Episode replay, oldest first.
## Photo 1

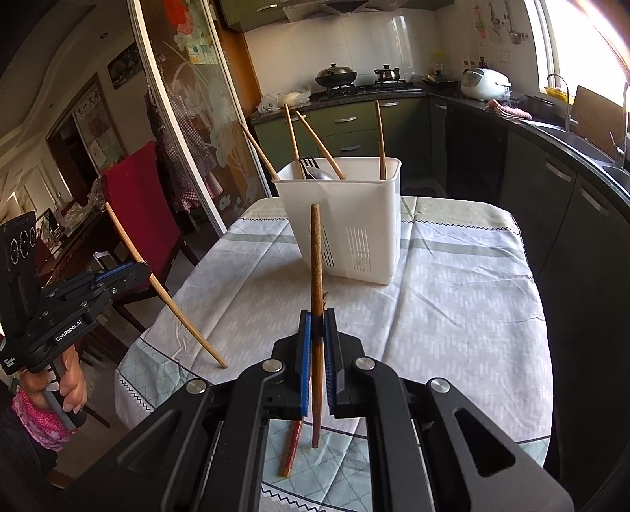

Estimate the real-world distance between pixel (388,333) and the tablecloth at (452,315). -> About 8.6 cm apart.
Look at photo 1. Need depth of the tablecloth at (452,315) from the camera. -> Its depth is about 25.7 cm.
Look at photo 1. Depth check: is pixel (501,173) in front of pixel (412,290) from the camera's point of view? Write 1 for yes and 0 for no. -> 0
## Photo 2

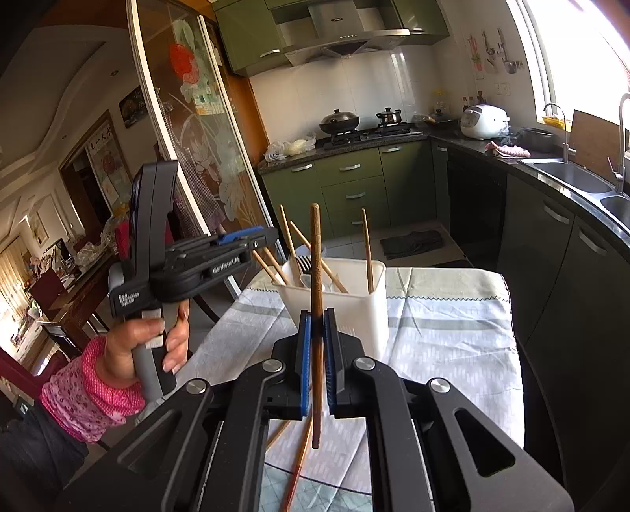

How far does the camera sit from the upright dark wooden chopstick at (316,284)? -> 13.4 cm, roughly.
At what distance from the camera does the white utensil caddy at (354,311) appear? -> Its depth is about 27.3 cm.
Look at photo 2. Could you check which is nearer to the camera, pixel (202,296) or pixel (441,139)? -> Pixel (441,139), I think.
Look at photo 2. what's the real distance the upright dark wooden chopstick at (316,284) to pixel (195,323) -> About 185.3 cm apart.
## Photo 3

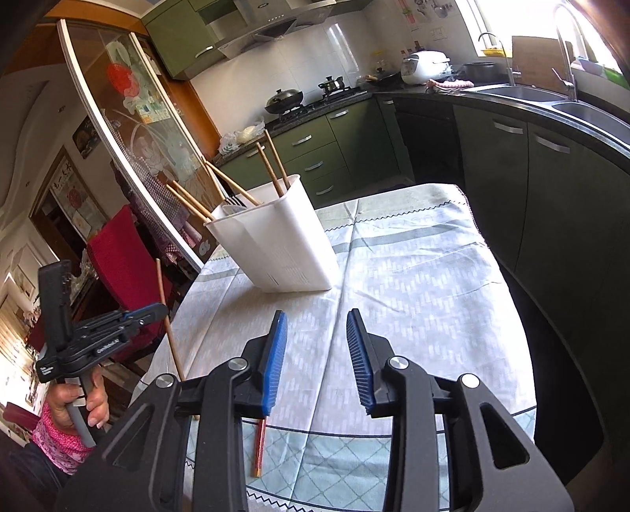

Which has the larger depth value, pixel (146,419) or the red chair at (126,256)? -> Probably the red chair at (126,256).
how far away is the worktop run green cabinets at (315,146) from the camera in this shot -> Its depth is about 160.7 cm.
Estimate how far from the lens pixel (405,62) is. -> About 102.6 cm.
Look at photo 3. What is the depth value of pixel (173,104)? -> Maybe 126.3 cm.
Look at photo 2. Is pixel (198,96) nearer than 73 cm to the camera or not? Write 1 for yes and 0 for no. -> 0
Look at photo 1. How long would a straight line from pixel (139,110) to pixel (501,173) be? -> My estimate is 310.5 cm.
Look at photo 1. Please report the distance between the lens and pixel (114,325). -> About 147.1 cm from the camera.
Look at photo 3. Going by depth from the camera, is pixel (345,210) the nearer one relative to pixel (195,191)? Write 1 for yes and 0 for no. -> 1
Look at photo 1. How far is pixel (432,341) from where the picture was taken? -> 24.1 cm.
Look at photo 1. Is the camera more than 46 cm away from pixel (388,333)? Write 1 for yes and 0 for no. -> 0
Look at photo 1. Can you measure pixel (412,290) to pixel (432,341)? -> They're about 7.9 cm apart.
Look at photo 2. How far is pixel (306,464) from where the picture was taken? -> That's 23.3 cm.
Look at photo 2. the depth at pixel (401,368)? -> It's about 31.8 cm away.
